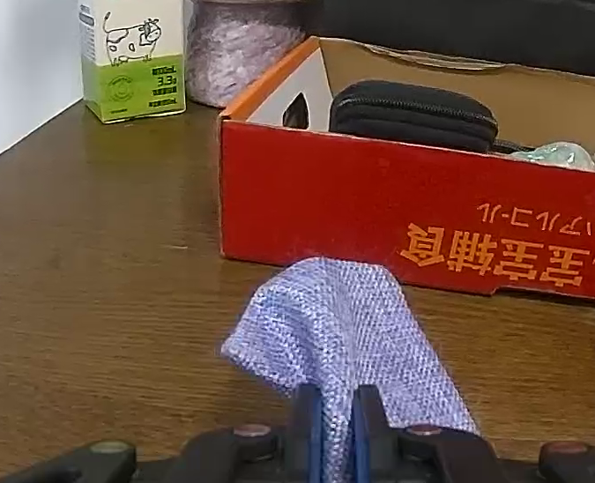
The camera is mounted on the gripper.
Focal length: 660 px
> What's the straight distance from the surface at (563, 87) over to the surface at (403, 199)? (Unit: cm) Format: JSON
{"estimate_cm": 24.9}
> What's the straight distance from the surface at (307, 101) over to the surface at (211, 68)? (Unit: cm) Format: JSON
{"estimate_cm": 13.7}
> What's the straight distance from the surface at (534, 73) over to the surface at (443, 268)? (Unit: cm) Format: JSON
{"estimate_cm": 23.6}
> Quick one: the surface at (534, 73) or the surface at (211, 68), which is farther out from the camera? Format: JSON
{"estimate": "surface at (211, 68)"}
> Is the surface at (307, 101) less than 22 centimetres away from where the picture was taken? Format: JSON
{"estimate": false}
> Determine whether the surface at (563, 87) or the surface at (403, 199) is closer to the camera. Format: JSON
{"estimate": "surface at (403, 199)"}
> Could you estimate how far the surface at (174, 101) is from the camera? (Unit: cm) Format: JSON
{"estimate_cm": 52.0}
